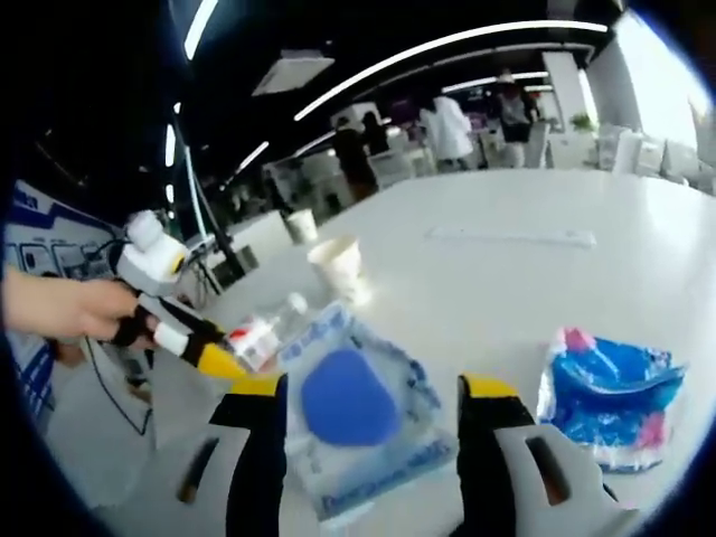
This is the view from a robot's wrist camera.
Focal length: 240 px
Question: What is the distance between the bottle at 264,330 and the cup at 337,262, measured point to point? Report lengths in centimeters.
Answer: About 11.7 centimeters

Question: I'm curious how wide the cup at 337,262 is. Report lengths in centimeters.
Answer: About 5.1 centimeters

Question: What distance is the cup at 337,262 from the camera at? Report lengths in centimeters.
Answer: About 26.2 centimeters

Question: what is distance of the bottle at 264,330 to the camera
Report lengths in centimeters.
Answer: About 25.0 centimeters

